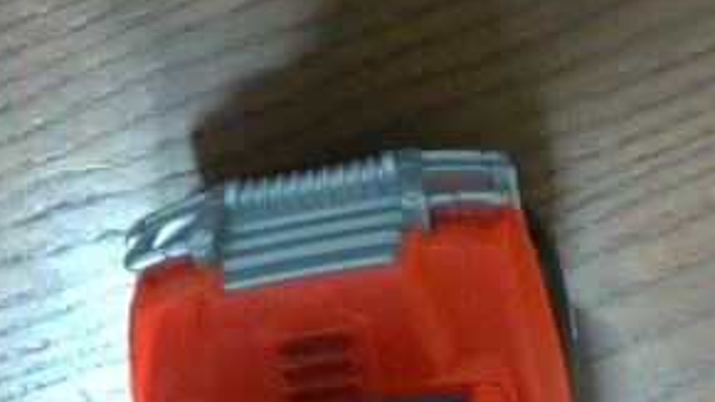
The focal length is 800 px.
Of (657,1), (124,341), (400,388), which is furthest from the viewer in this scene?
(124,341)

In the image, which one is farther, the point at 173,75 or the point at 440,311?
the point at 173,75

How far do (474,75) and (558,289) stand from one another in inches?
1.54

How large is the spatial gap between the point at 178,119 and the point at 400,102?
3.5 cm

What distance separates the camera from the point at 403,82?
0.124 m

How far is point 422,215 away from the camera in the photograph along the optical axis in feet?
0.325

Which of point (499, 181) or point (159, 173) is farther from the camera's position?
point (159, 173)

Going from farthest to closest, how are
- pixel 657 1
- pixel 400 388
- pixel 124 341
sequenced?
pixel 124 341 → pixel 657 1 → pixel 400 388

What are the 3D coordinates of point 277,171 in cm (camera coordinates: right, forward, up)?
(-1.3, 13.0, 0.5)

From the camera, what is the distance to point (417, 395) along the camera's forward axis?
0.092 metres

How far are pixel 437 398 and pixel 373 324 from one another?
0.037ft

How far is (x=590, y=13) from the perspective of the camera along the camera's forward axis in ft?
0.392

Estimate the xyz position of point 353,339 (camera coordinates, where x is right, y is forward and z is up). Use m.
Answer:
(0.000, 0.094, -0.016)

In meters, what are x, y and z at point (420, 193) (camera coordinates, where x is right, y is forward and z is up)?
(0.008, 0.101, 0.001)

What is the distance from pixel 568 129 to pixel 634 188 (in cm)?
1.5

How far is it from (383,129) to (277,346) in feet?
0.149

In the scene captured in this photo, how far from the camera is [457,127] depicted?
0.126m

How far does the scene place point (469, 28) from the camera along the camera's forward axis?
12.1cm

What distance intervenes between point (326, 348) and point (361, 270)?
0.40 inches

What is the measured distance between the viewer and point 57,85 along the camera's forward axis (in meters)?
0.126

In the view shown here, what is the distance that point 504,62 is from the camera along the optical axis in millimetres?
123

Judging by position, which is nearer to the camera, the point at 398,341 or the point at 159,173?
the point at 398,341

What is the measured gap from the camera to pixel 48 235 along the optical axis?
0.135 metres
